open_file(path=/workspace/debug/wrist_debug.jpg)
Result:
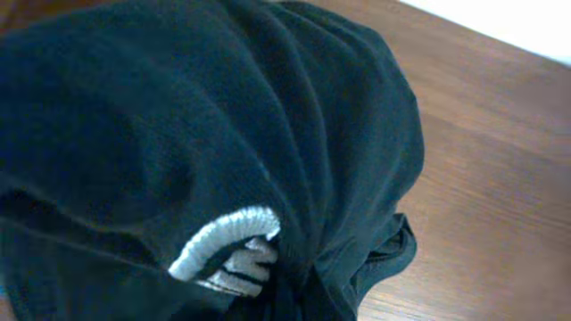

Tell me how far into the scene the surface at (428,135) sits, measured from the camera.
39.2 centimeters
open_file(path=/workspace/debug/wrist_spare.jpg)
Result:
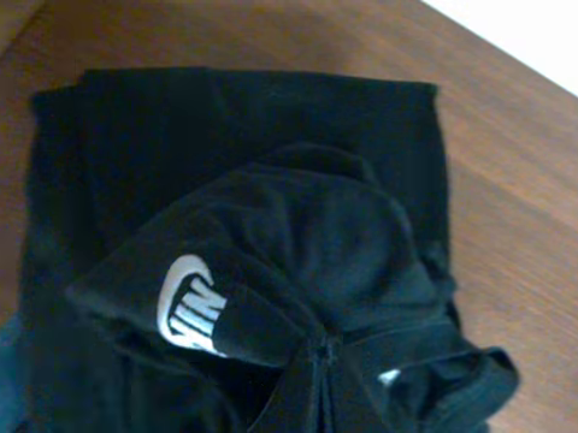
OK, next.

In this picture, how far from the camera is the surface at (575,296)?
37.0 centimeters
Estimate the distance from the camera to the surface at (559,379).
35.2 centimeters
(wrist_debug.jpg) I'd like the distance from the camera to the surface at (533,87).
42.0 centimeters
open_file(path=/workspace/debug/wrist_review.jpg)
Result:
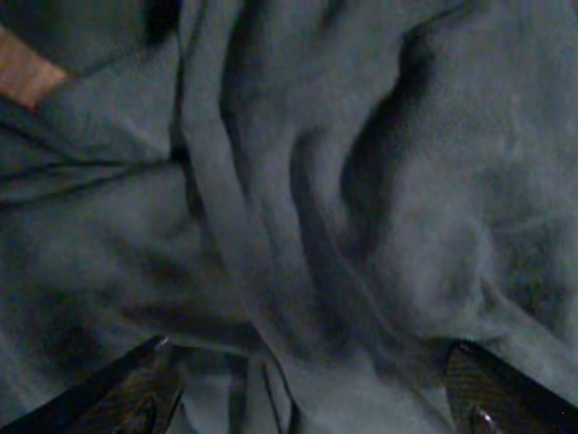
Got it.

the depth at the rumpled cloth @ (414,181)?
9.5 centimeters
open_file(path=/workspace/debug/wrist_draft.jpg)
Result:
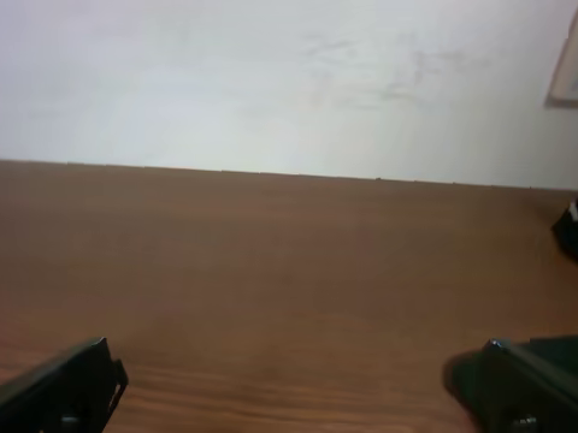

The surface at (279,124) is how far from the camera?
58.9 centimeters
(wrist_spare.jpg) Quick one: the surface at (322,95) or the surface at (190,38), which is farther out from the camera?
The surface at (190,38)
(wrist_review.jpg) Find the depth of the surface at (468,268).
9.5 centimeters
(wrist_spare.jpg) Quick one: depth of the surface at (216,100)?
27.9 centimeters
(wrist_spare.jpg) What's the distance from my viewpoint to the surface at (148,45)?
35.8 centimeters
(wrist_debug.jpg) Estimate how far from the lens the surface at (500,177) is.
39.5 centimeters
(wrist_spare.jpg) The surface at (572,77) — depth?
39.5 centimeters
